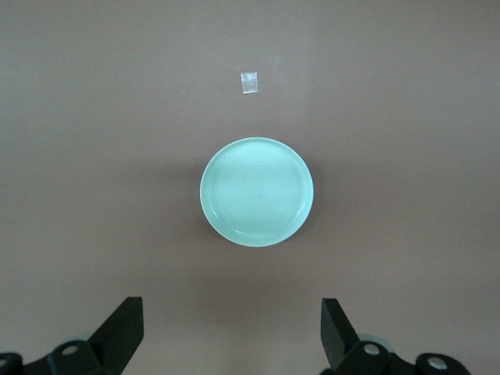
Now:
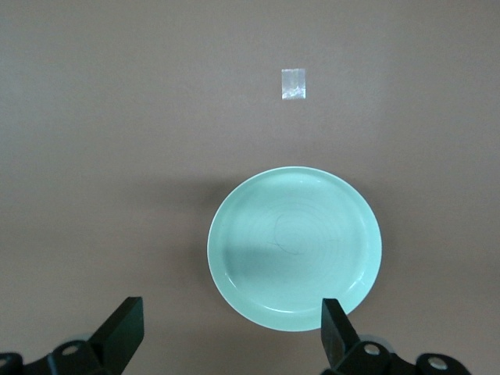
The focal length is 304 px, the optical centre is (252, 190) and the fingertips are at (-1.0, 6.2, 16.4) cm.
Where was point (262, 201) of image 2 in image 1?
[233, 163]
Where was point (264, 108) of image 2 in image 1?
[231, 100]
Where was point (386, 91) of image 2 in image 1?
[310, 85]
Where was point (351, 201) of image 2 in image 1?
[292, 159]
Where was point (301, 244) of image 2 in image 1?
[262, 189]
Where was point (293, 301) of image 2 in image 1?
[260, 227]
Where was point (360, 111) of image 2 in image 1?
[294, 98]
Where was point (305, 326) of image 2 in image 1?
[269, 241]
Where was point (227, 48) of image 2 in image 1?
[203, 59]
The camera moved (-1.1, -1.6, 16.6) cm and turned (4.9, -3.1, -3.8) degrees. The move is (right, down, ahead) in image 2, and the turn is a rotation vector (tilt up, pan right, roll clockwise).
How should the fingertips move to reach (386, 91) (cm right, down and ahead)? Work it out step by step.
Match in image 1: (310, 85)
Lens distortion: small
Without the rotation = (310, 85) rotated by (-4.9, 3.1, 3.8) degrees = (331, 117)
Disparity in x = 331 − 386 = -55 px
Pixels from centre = 331 − 252 = 79 px
Depth = (focal length × move right − pixels from centre × move ahead) / disparity = (304 × (-1.1) − 79 × 16.6) / (-55) = (-334.4 − 1311.4) / (-55) = -1645.8 / (-55) = 29.9 cm
Right of the camera ≈ 13.3 cm
Down from the camera ≈ -9.8 cm
Offset = (right, down, depth) − fingertips = (13.3, -9.8, 29.9) − (-1.0, 6.2, 16.4) = (14.3, -16.0, 13.5) cm
If I closed now, would that point be between the fingertips? no
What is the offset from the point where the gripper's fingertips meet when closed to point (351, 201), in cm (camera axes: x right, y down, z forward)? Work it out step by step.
Match in image 1: (292, 159)
Lens distortion: small
Without the rotation = (292, 159) rotated by (-4.9, 3.1, 3.8) degrees = (310, 188)
Disparity in x = 310 − 351 = -41 px
Pixels from centre = 310 − 252 = 58 px
Depth = (focal length × move right − pixels from centre × move ahead) / disparity = (304 × (-1.1) − 58 × 16.6) / (-41) = (-334.4 − 962.8) / (-41) = -1297.2 / (-41) = 31.6 cm
Right of the camera = (x − centre x) × depth / focal length = (351 − 252) × 31.6 / 304 = 10.3 cm
Down from the camera = (y − centre y) × depth / focal length = (201 − 190) × 31.6 / 304 = 1.1 cm
Offset = (right, down, depth) − fingertips = (10.3, 1.1, 31.6) − (-1.0, 6.2, 16.4) = (11.3, -5.1, 15.2) cm
If I closed now, would that point be between the fingertips? no
